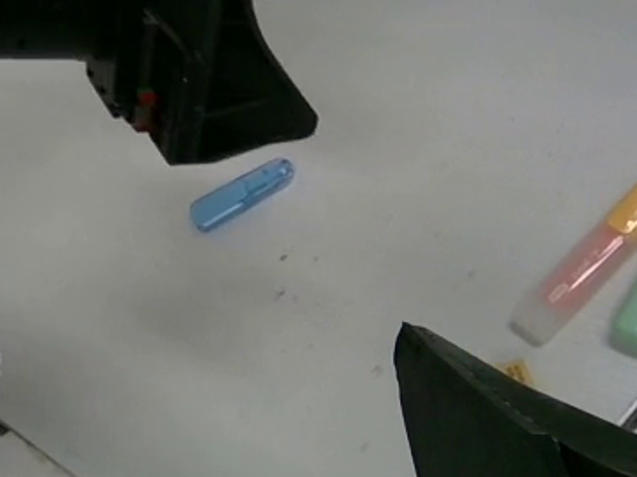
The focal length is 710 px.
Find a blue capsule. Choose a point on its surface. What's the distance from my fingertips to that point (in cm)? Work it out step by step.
Where the fingertips would meet: pixel (194, 345), depth ≈ 14.9 cm
Blue capsule: pixel (237, 196), depth ≈ 52.5 cm
Ahead = object depth - fingertip depth = 52.5 - 14.9 = 37.6 cm
Right of the fingertips ≈ 1.9 cm
Down from the fingertips ≈ -6.2 cm
Straight-line distance = √(ahead² + right² + down²) = √(37.6² + 1.9² + (-6.2)²) = 38.2 cm
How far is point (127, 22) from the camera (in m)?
0.29
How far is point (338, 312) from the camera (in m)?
0.46
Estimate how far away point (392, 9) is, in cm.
53.9
